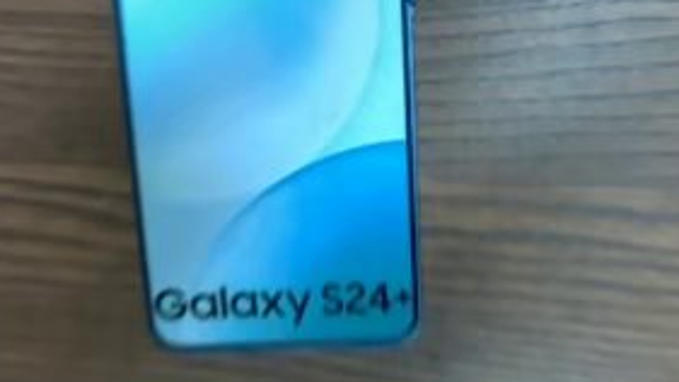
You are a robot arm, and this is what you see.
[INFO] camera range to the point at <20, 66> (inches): 8.9
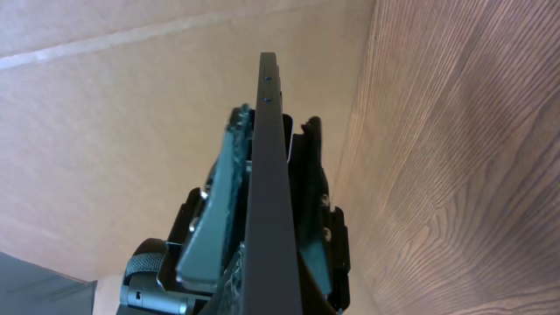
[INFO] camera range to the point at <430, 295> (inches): 20.1
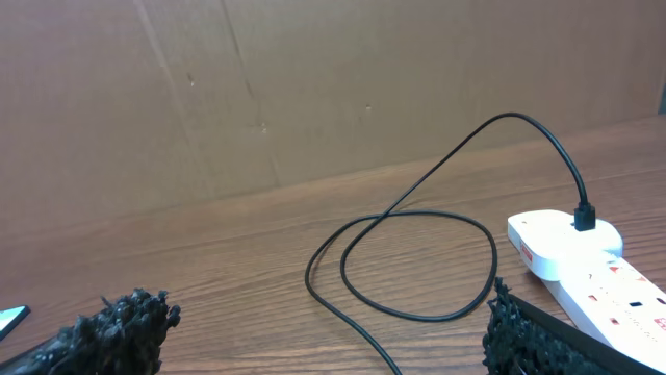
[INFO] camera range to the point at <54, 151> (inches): 26.2
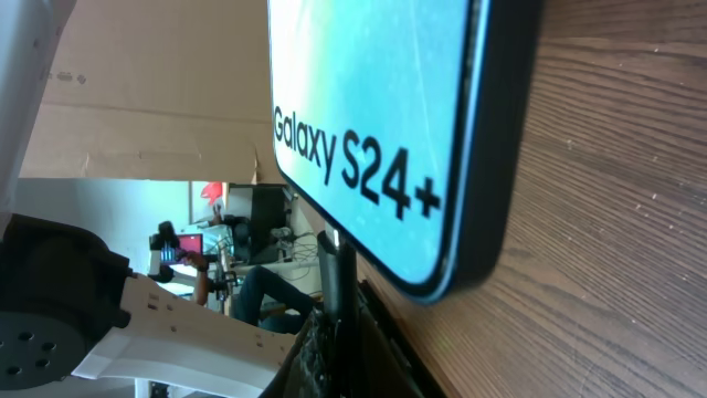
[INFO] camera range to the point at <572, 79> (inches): 10.4
